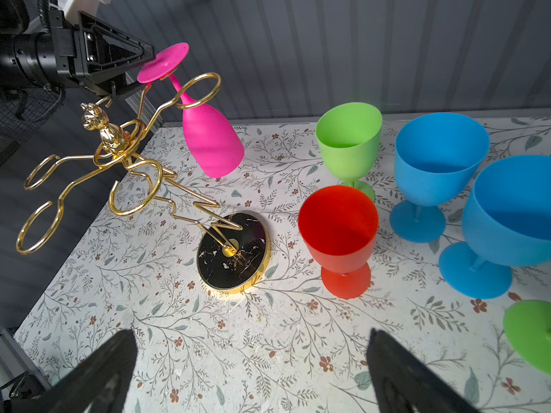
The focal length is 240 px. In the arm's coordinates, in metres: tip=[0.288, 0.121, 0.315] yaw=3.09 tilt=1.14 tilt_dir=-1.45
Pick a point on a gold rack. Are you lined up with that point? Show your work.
Gold rack: at (116, 149)
Going straight down, the gripper lands at: (329, 381)
Offset right in the picture: about -0.151 m
Offset up in the picture: about 0.181 m
Picture right, in the arm's axes = (cos(yaw), sin(yaw)) = (cos(3.09), sin(3.09)) = (-0.999, 0.052)
Picture up, in the arm's axes = (-sin(yaw), cos(yaw)) = (-0.052, -0.999)
Move = offset right * picture right + offset up * picture up = -0.151 * (-0.999, 0.052) + 0.181 * (-0.052, -0.999) = (0.141, -0.189) m
New position = tip + move = (0.288, 0.121) + (0.141, -0.189) = (0.429, -0.068) m
Length of the move = sqrt(0.141^2 + (-0.189)^2) = 0.236 m
Lined up (within 0.02 m)? 0.236 >= 0.02, so no
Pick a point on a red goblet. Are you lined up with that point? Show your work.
Red goblet: at (339, 213)
Going straight down, the gripper lands at: (329, 381)
Offset right in the picture: about 0.058 m
Offset up in the picture: about 0.158 m
Picture right, in the arm's axes = (cos(yaw), sin(yaw)) = (cos(3.09), sin(3.09)) = (-0.999, 0.052)
Picture up, in the arm's axes = (-sin(yaw), cos(yaw)) = (-0.052, -0.999)
Move = offset right * picture right + offset up * picture up = 0.058 * (-0.999, 0.052) + 0.158 * (-0.052, -0.999) = (-0.066, -0.155) m
New position = tip + move = (0.288, 0.121) + (-0.066, -0.155) = (0.222, -0.034) m
Length of the move = sqrt((-0.066)^2 + (-0.155)^2) = 0.168 m
Lined up (within 0.02 m)? 0.168 >= 0.02, so no
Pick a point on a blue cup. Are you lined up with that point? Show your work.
Blue cup: at (443, 142)
Going straight down, the gripper lands at: (329, 381)
Offset right in the picture: about 0.193 m
Offset up in the picture: about 0.214 m
Picture right, in the arm's axes = (cos(yaw), sin(yaw)) = (cos(3.09), sin(3.09)) = (-0.999, 0.052)
Picture up, in the arm's axes = (-sin(yaw), cos(yaw)) = (-0.052, -0.999)
Move = offset right * picture right + offset up * picture up = 0.193 * (-0.999, 0.052) + 0.214 * (-0.052, -0.999) = (-0.204, -0.204) m
New position = tip + move = (0.288, 0.121) + (-0.204, -0.204) = (0.084, -0.083) m
Length of the move = sqrt((-0.204)^2 + (-0.204)^2) = 0.288 m
Lined up (within 0.02 m)? 0.288 >= 0.02, so no
